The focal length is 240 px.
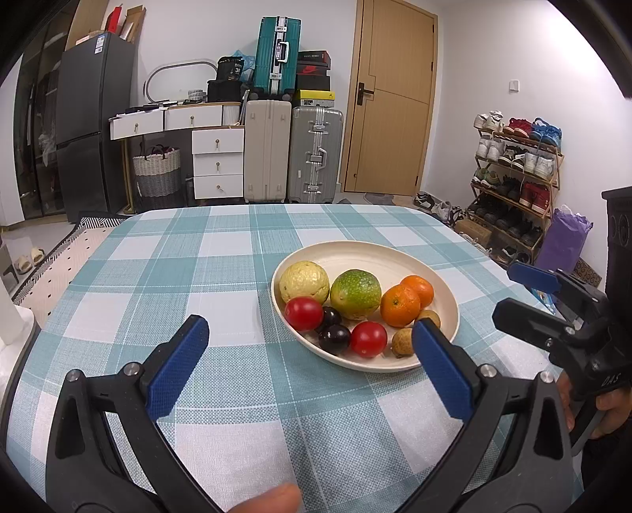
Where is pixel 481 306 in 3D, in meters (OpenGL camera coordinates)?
(0.228, -0.079, -0.255)

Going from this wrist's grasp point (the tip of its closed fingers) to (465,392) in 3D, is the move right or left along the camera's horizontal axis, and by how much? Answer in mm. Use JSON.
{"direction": "right", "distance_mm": 52}

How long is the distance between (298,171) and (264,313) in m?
1.451

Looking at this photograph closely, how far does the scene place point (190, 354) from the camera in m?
0.086

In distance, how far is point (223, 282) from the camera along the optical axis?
266 mm

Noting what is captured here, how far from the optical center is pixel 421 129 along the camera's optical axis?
2.050 metres

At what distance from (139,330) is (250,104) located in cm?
148.1

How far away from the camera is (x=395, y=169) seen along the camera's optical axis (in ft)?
7.321

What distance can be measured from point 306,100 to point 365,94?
2.345 feet

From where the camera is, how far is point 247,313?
22.7 cm

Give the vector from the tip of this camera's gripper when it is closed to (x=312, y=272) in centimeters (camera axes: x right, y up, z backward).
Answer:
(0.3, 1.3, -8.3)

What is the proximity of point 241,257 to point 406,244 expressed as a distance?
10.57 inches

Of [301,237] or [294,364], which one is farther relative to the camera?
[301,237]

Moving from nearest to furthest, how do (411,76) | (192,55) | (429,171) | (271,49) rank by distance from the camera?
(271,49) → (192,55) → (411,76) → (429,171)

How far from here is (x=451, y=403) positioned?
0.062m

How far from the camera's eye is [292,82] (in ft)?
4.346

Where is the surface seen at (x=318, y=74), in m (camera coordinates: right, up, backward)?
(0.070, 1.211, -1.394)

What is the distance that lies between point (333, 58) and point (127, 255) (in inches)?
83.22

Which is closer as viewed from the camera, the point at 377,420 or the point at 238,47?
the point at 377,420

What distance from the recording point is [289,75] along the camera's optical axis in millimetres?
1291

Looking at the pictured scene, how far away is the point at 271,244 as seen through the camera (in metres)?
0.352

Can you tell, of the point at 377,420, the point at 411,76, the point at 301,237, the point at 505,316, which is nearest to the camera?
the point at 505,316

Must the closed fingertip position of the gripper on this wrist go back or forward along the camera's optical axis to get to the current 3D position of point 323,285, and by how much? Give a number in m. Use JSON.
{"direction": "forward", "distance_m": 0.082}

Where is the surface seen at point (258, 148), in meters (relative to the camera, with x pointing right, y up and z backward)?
(-0.326, 0.634, -1.443)

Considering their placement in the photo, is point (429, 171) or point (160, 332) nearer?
point (160, 332)

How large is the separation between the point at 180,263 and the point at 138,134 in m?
1.468

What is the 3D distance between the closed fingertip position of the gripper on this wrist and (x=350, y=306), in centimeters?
7.7
